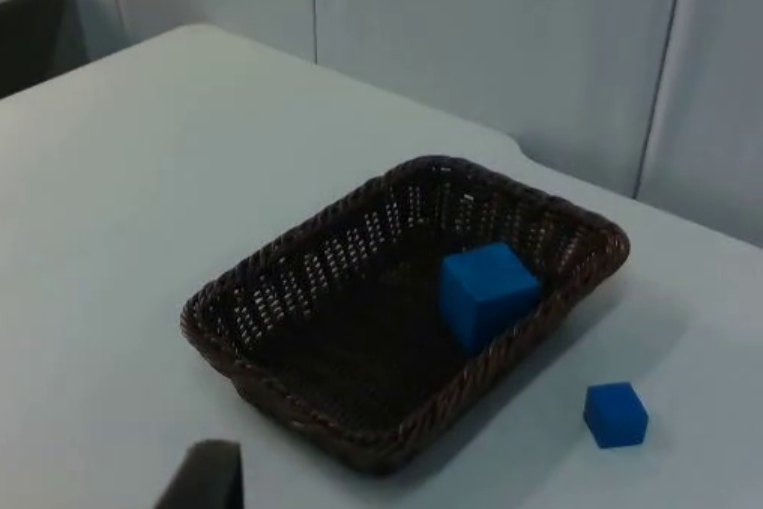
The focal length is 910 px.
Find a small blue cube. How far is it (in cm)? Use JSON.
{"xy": [487, 289], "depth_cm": 62.0}
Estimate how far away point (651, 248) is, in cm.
76.1
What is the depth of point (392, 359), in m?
0.646
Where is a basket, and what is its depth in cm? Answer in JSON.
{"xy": [323, 326], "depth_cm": 67.7}
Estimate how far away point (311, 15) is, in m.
1.035
